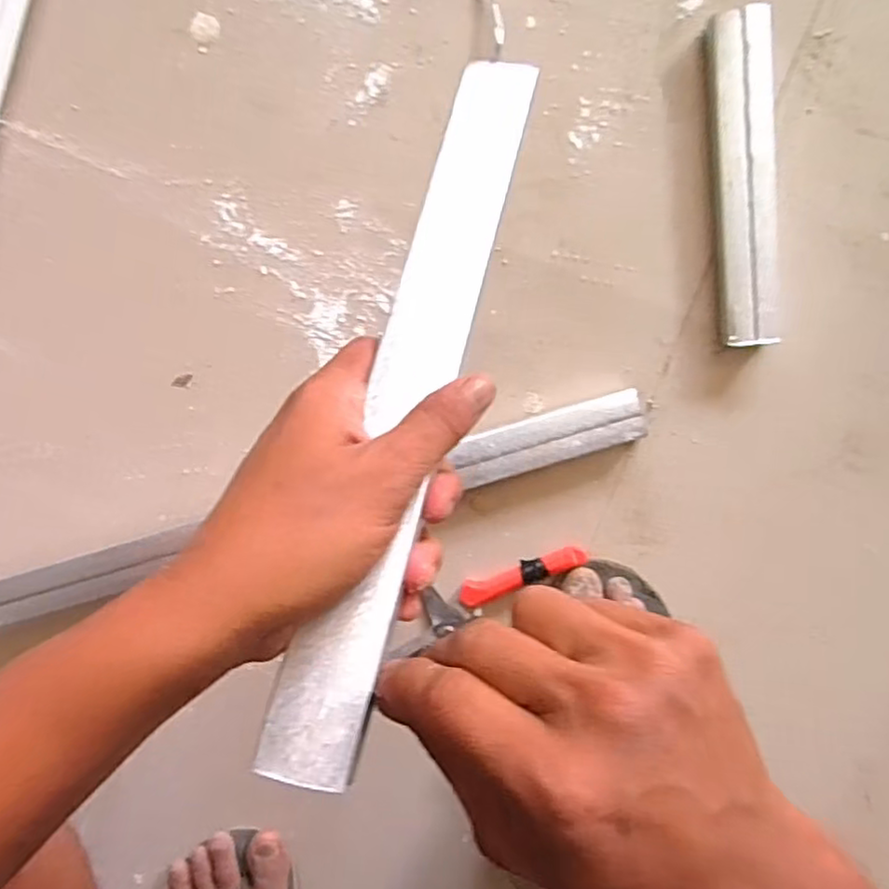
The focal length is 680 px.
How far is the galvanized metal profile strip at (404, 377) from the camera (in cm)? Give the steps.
Opposite edges: (505, 64), (298, 787)
Actual size ≈ 30.2 cm
Size in pixels = √((505 − 298)² + (787 − 64)²) = 752 px
Depth = focal length × actual size ÷ size in pixels = 680 × 30.2 ÷ 752 = 27.3 cm
